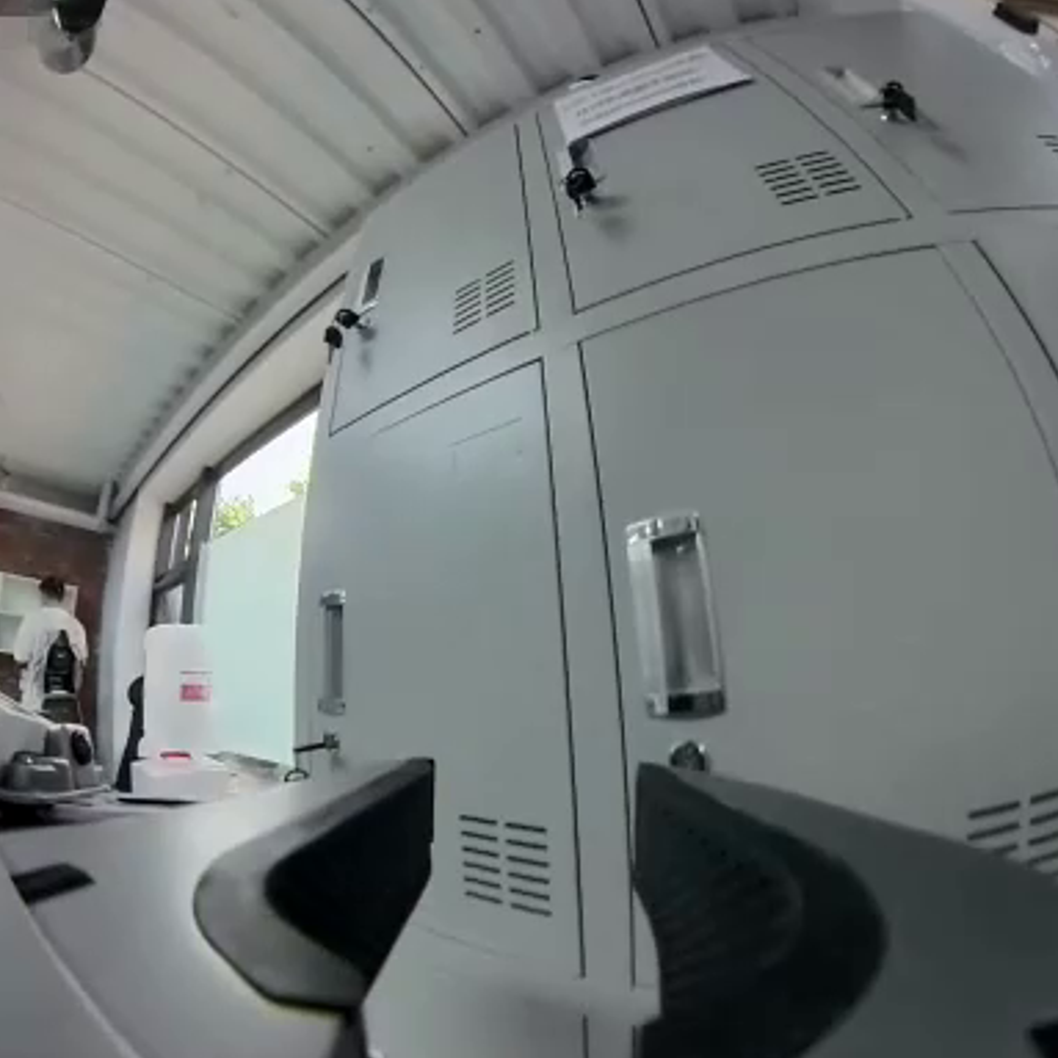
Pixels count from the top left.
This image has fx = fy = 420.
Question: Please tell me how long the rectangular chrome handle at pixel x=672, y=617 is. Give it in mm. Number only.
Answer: 109

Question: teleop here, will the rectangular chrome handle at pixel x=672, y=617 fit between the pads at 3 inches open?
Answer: yes

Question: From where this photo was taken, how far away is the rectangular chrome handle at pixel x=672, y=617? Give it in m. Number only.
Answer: 0.22

